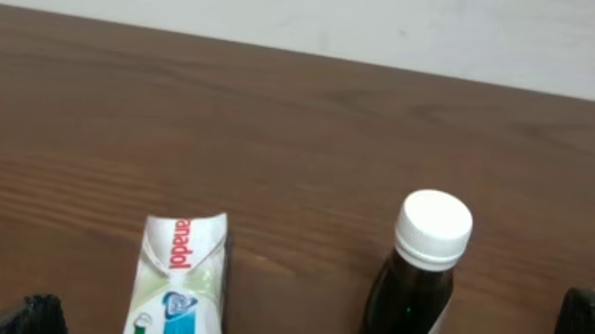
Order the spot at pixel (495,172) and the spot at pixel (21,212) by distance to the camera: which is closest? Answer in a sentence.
It's the spot at pixel (21,212).
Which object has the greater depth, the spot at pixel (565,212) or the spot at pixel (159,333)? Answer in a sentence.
The spot at pixel (565,212) is further away.
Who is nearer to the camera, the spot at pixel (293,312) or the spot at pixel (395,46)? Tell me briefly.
Looks like the spot at pixel (293,312).
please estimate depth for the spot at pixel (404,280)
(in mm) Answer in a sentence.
That's 223 mm.
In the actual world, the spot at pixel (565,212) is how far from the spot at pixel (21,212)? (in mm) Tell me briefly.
Estimated: 412 mm.
